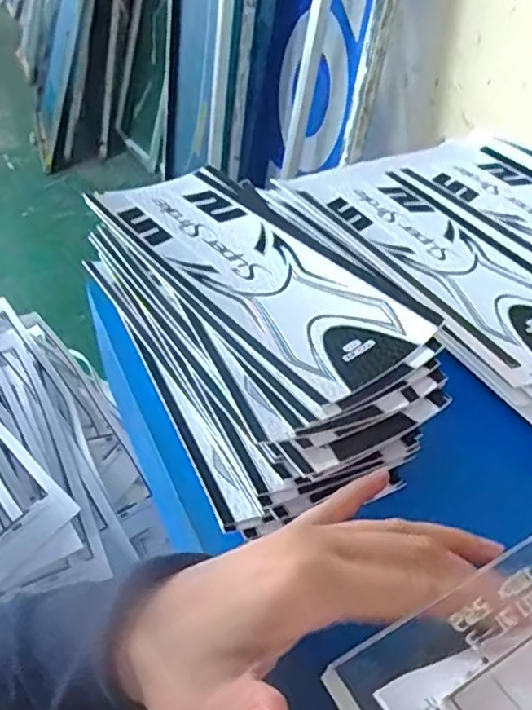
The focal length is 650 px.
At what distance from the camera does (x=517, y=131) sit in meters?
1.370

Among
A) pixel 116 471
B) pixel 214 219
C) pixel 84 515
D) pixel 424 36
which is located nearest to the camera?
pixel 214 219

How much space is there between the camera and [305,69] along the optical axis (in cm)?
174.3

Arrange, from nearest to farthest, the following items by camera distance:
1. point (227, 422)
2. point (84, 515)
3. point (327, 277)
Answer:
point (227, 422) → point (327, 277) → point (84, 515)

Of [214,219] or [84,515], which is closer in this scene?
[214,219]

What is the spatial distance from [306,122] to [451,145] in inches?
48.87

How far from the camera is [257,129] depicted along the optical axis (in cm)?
215.0

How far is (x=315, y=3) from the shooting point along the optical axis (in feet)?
5.460

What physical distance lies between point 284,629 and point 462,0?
1.570 metres

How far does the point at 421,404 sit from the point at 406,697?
0.580 ft

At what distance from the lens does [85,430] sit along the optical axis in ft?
2.724

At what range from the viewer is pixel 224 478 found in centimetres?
35.3

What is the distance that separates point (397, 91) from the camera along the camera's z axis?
172.9 cm

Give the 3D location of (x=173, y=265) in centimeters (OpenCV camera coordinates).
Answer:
(-6.0, -5.7, 43.3)

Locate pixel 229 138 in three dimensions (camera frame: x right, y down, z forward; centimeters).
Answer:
(-11.2, -67.3, 212.7)

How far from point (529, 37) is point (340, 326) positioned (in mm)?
1186

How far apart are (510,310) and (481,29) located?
3.853ft

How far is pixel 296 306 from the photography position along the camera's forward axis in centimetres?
39.8

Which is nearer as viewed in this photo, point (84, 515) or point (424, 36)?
point (84, 515)

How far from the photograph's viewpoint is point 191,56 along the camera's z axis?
7.867ft

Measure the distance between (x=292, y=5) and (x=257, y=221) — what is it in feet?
5.822

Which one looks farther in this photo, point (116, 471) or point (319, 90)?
point (319, 90)

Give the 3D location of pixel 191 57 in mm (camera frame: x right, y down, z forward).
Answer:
(-257, -1040, 2413)
